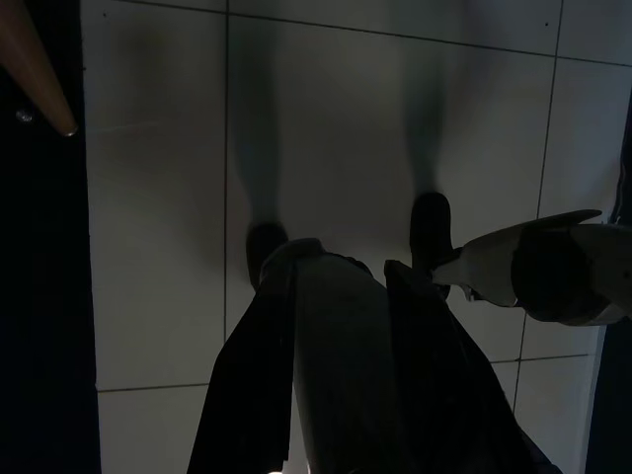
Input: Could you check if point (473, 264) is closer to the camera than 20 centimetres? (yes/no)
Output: no
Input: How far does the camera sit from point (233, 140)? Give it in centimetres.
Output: approx. 57.5 centimetres
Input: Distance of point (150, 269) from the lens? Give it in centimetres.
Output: approx. 57.4 centimetres
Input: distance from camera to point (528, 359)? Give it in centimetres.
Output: approx. 77.1 centimetres
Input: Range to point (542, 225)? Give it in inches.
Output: approx. 14.9 inches
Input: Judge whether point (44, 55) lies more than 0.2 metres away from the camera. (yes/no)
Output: yes
